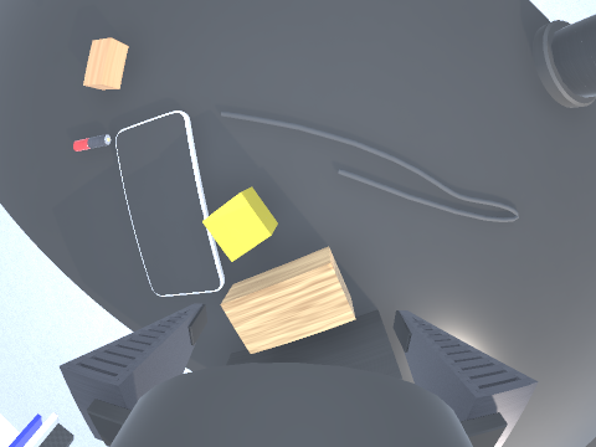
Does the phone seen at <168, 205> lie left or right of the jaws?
left
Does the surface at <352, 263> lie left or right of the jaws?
right
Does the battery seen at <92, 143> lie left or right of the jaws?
left
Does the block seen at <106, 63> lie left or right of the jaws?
left
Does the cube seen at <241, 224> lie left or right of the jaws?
left
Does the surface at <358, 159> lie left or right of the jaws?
right
